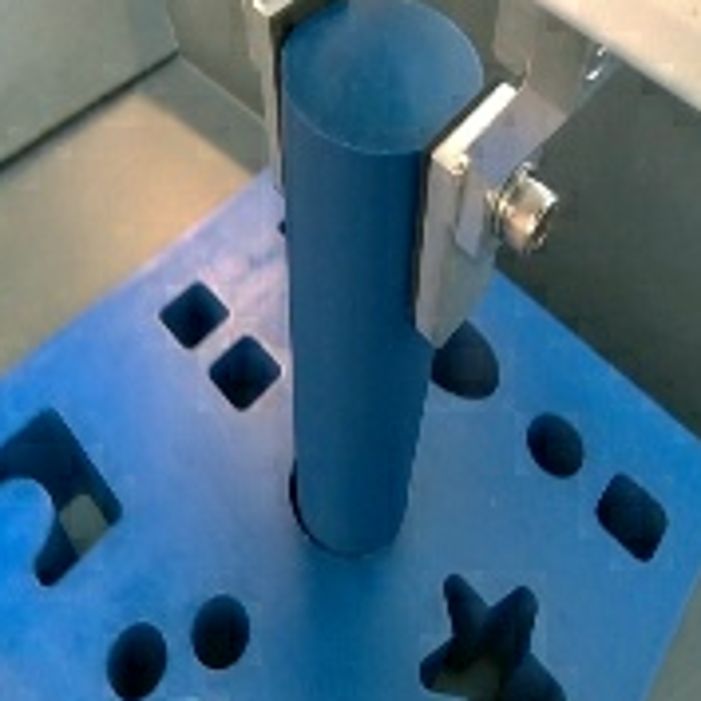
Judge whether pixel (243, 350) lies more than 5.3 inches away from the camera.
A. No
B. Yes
B. Yes
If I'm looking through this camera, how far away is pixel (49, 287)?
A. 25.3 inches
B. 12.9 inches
B. 12.9 inches
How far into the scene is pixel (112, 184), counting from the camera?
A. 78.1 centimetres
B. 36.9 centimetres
B. 36.9 centimetres
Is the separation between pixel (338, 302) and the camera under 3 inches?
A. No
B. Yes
A. No
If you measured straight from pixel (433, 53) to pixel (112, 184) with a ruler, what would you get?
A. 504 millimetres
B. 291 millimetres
B. 291 millimetres
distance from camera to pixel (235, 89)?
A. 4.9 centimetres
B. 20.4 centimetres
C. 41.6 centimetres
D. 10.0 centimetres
C. 41.6 centimetres
